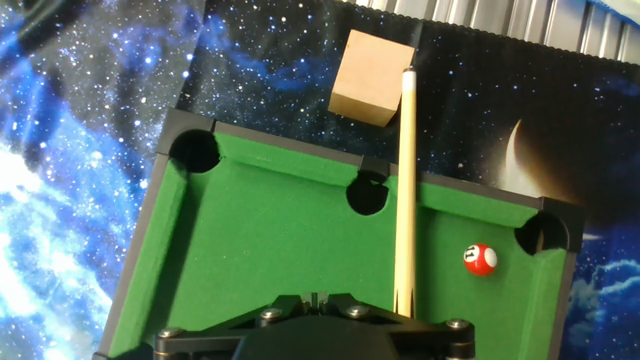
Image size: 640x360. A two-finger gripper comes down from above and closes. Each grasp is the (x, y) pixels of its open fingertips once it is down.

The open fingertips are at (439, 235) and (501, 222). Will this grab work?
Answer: No

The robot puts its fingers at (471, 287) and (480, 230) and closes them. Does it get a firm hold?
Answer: Yes

